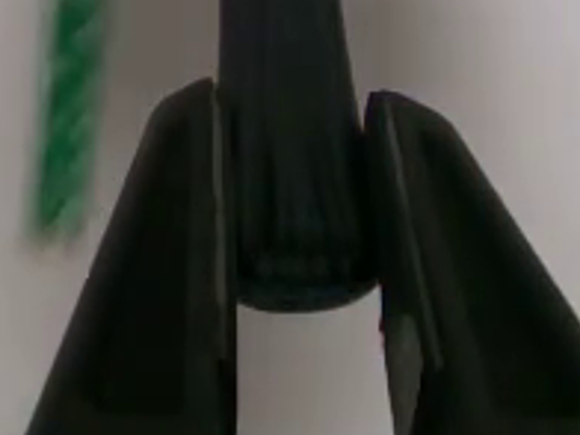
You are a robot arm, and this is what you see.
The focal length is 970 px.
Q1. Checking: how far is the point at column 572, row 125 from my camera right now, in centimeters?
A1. 24.6 centimeters

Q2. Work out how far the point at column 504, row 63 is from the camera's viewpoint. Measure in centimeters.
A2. 24.8 centimeters

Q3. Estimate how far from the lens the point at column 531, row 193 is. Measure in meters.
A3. 0.246 meters

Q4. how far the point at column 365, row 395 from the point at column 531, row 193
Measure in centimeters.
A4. 6.5 centimeters

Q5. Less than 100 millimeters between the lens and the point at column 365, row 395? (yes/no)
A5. No

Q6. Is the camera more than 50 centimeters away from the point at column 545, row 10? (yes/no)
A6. No

